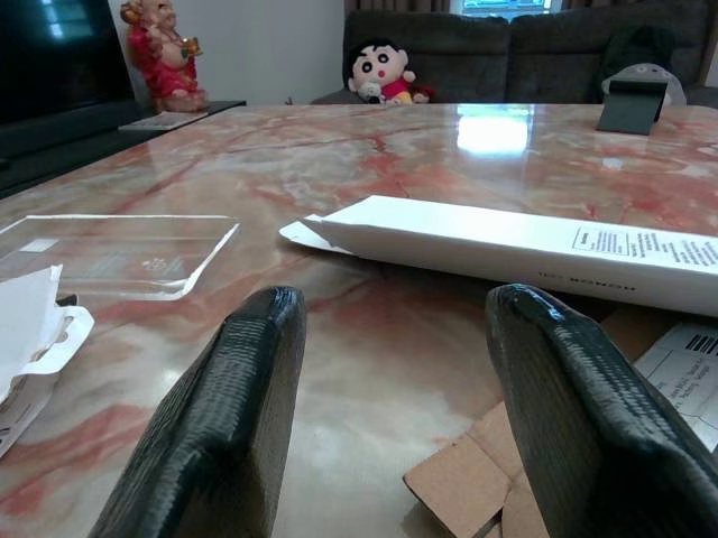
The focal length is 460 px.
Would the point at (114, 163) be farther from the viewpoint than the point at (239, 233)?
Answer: yes
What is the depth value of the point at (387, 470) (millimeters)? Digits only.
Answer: 164
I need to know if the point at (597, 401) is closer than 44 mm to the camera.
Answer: no
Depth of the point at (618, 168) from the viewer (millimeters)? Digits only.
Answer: 462
